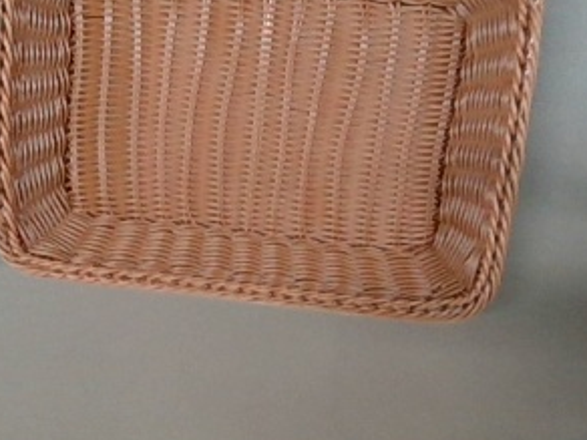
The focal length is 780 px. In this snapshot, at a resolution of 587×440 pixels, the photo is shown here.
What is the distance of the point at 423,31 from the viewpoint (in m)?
0.551

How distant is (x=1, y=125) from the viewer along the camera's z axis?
0.506m

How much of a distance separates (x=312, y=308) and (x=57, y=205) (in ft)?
0.656

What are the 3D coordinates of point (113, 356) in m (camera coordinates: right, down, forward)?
(-0.140, 0.106, 0.598)

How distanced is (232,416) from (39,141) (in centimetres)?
25.6

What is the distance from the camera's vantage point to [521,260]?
58.7 cm

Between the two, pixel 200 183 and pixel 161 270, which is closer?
pixel 161 270

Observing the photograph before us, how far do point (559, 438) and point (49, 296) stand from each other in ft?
1.356

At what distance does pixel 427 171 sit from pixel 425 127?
32 millimetres

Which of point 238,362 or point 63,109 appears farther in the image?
point 238,362

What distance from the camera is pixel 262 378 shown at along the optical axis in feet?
1.975

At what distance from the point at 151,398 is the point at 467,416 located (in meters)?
0.248

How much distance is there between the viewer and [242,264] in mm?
553

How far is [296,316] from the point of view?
0.593 meters

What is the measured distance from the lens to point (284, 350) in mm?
598

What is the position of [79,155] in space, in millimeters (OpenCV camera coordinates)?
(-157, -47, 566)

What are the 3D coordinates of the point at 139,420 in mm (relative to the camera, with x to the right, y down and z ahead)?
(-122, 159, 608)

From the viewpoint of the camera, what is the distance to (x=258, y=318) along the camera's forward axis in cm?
59.3

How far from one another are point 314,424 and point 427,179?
0.210 meters

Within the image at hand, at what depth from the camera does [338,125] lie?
1.845 ft
